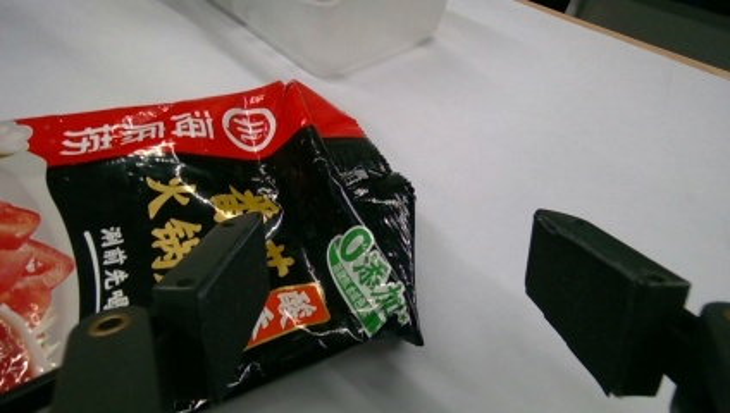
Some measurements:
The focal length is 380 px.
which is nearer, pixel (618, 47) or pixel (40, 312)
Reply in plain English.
Pixel (40, 312) is in front.
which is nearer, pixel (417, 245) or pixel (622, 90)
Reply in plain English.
Pixel (417, 245) is in front.
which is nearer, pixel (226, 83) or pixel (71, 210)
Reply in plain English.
Pixel (71, 210) is in front.
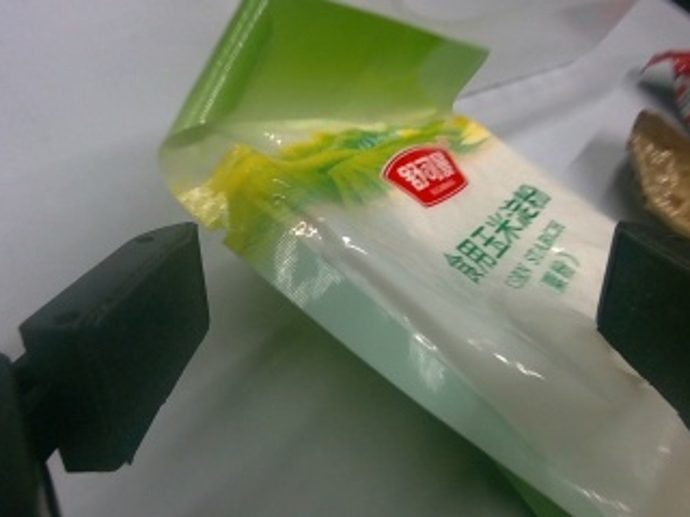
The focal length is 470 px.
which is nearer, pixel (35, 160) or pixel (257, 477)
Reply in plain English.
Pixel (257, 477) is in front.
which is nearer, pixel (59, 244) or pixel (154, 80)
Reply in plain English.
Pixel (59, 244) is in front.
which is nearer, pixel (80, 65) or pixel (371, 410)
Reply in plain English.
Pixel (371, 410) is in front.
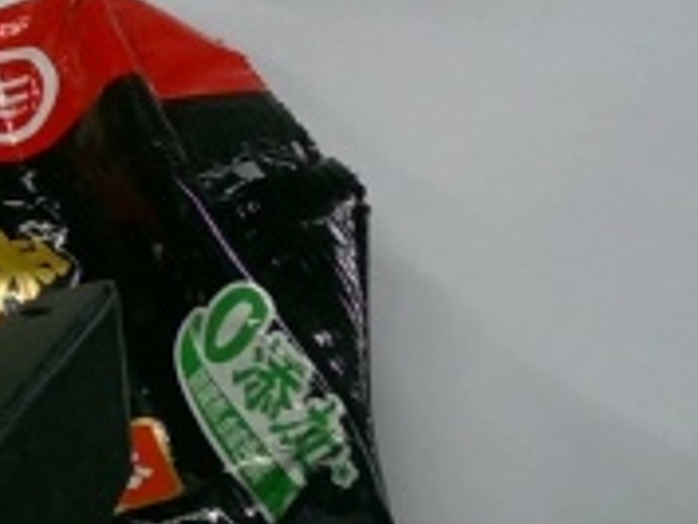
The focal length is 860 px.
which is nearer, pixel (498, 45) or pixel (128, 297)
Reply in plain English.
Pixel (128, 297) is in front.
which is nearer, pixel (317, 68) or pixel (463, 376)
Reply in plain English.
Pixel (463, 376) is in front.
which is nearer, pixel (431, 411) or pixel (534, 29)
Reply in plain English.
Pixel (431, 411) is in front.
